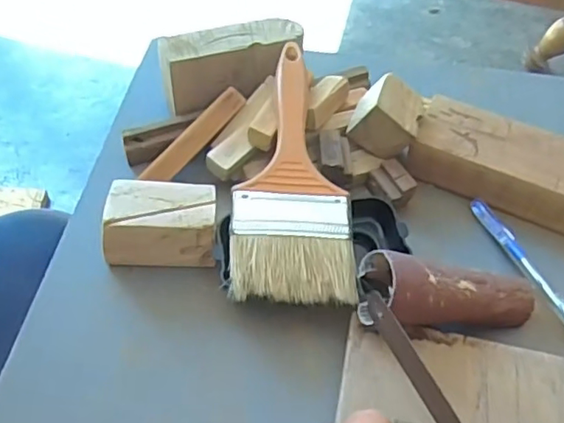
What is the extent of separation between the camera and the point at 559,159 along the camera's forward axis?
1.248ft

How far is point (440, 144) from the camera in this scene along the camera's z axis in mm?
383

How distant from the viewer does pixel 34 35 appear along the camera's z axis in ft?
4.714

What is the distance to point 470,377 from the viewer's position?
29.5cm

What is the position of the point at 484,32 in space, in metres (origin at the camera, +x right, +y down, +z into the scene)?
(0.514, -0.455, 1.473)

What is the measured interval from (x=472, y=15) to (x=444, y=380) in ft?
4.650

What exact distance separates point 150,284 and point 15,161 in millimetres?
855

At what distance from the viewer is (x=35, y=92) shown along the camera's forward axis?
4.081 feet

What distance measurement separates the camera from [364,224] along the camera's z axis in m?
0.361

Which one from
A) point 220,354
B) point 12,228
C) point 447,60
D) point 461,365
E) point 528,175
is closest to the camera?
point 461,365

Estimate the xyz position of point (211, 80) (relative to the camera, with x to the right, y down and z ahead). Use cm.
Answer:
(-4.8, -8.9, 39.4)

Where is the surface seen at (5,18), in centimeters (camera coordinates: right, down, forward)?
(-70.5, -49.3, 148.1)

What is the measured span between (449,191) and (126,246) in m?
0.214

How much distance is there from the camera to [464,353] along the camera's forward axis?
30.4 centimetres

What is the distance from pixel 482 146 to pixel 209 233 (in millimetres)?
192

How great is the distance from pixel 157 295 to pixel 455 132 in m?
0.221

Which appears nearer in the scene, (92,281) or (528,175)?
(92,281)

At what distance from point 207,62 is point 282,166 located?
0.095 meters

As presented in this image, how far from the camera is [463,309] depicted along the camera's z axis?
0.309 meters

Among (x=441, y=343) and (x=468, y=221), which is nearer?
(x=441, y=343)

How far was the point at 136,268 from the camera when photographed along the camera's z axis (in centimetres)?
35.0

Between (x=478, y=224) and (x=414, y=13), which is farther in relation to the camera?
(x=414, y=13)

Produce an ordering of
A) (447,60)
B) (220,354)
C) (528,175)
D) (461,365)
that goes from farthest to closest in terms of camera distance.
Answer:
(447,60) → (528,175) → (220,354) → (461,365)
